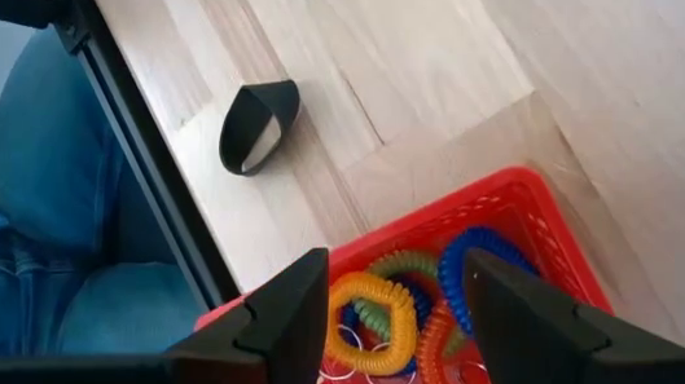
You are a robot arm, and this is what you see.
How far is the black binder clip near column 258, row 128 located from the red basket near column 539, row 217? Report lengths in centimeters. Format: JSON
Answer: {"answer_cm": 14.9}
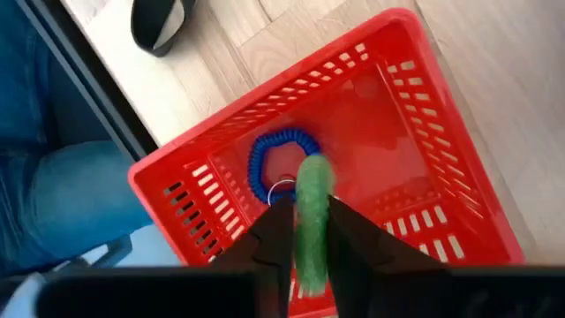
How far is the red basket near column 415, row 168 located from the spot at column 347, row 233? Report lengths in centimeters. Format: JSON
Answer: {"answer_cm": 10.8}
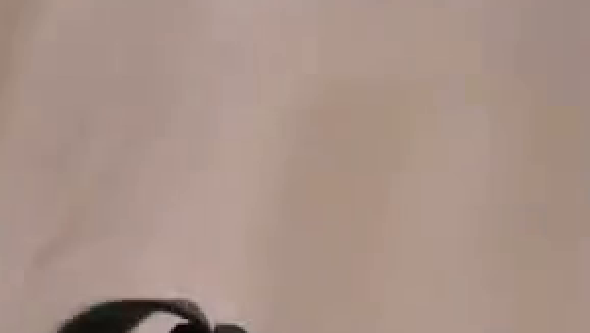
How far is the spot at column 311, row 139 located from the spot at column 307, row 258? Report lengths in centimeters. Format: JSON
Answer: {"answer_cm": 4.1}
